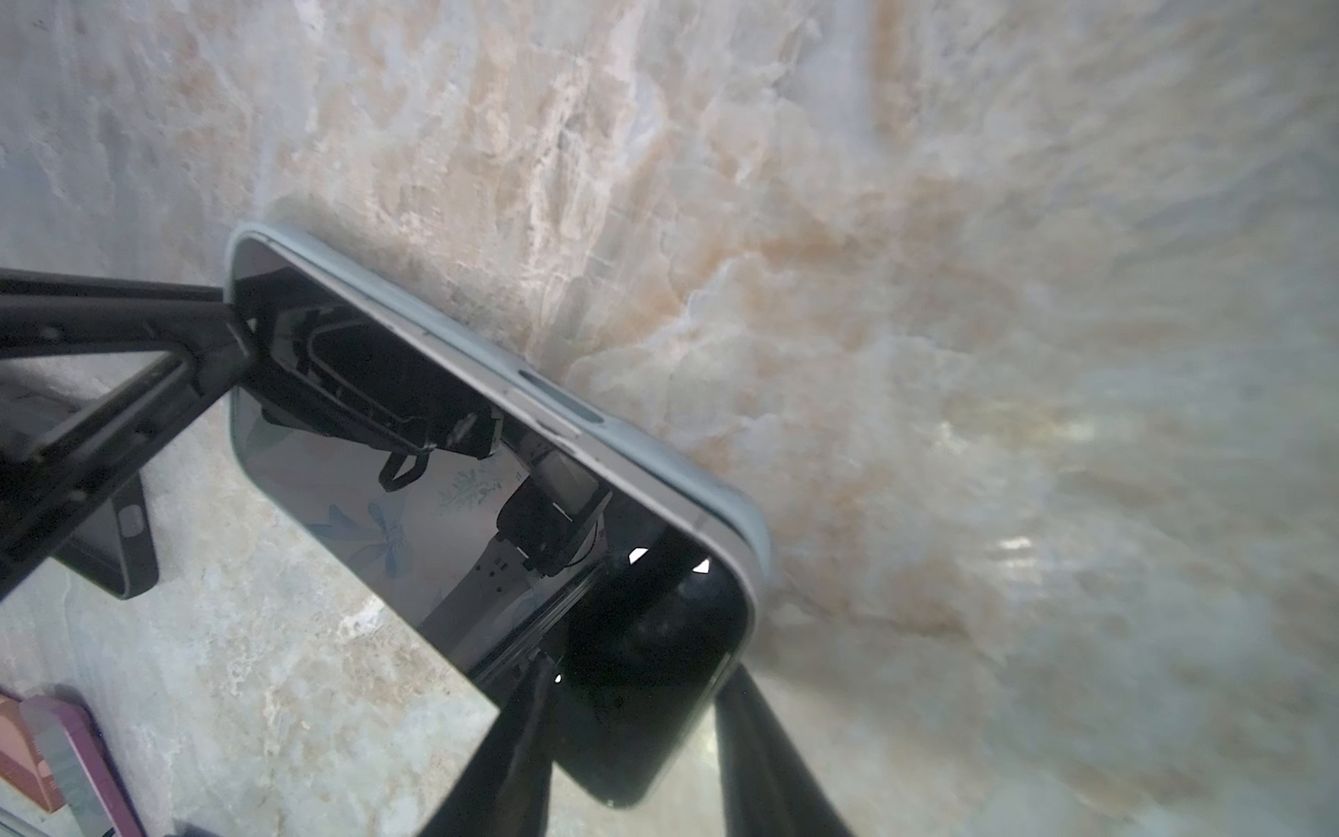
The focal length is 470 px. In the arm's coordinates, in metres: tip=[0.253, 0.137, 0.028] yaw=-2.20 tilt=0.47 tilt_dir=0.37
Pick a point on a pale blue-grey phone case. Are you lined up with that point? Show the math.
Pale blue-grey phone case: pixel (747, 529)
Where the gripper would land: (636, 674)
Gap right in the picture ≈ 0.020 m
Gap up in the picture ≈ 0.030 m
Picture right, in the arm's axes = (cos(yaw), sin(yaw)) = (cos(-2.20), sin(-2.20)) = (-0.589, -0.808)
Picture up, in the arm's axes = (-sin(yaw), cos(yaw)) = (0.808, -0.589)
Move = gap right · picture right + gap up · picture up = 0.020 · (-0.589, -0.808) + 0.030 · (0.808, -0.589) = (0.012, -0.034) m
New position = tip + move = (0.253, 0.137) + (0.012, -0.034) = (0.265, 0.103) m
Length of the move = √(0.012² + (-0.034)²) = 0.036 m
Lined up (within 0.02 m)? 0.036 ≥ 0.02, so no
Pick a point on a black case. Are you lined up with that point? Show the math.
Black case: pixel (123, 539)
Where the gripper would land: (636, 674)
Gap right in the picture ≈ -0.223 m
Gap up in the picture ≈ -0.014 m (as if seen from straight overhead; perspective puts the point's pixel above the landing spot)
Picture right, in the arm's axes = (cos(yaw), sin(yaw)) = (cos(-2.20), sin(-2.20)) = (-0.589, -0.808)
Picture up, in the arm's axes = (-sin(yaw), cos(yaw)) = (0.808, -0.589)
Move = gap right · picture right + gap up · picture up = -0.223 · (-0.589, -0.808) + (-0.014) · (0.808, -0.589) = (0.120, 0.188) m
New position = tip + move = (0.253, 0.137) + (0.120, 0.188) = (0.373, 0.325) m
Length of the move = √(0.120² + 0.188²) = 0.223 m
Lined up (within 0.02 m)? 0.223 ≥ 0.02, so no
